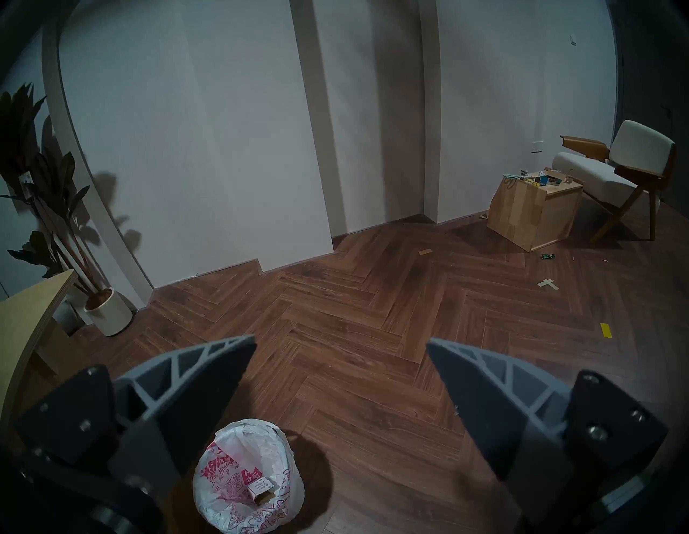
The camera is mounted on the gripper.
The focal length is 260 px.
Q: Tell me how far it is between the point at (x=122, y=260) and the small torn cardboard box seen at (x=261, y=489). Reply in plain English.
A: ~1.51 m
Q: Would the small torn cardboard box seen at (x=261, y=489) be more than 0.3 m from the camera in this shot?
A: yes
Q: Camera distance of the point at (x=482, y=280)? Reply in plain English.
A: It's 1.34 m away.
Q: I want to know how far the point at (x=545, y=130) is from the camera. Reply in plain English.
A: 2.01 m or so.
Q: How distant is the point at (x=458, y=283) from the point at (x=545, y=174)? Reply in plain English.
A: About 0.86 m apart.
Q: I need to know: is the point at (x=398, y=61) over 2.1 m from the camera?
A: no
